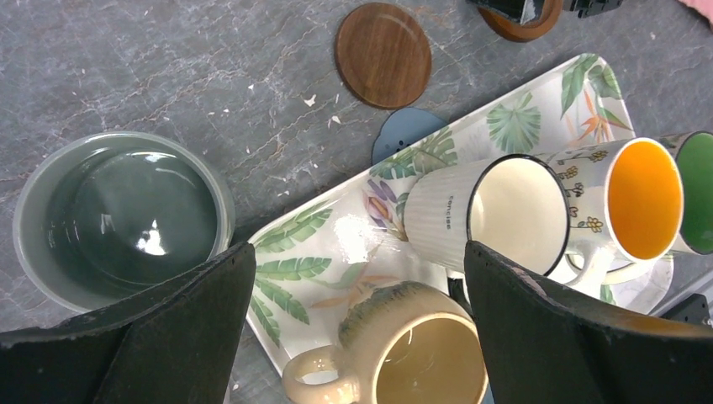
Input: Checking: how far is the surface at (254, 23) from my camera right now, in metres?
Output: Around 0.275m
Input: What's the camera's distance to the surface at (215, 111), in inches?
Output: Around 10.5in
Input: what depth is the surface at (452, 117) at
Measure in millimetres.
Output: Around 342mm
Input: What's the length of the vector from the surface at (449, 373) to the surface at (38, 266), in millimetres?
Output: Around 249mm
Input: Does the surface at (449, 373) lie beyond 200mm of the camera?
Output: Yep
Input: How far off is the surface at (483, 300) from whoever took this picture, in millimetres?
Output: Around 125mm
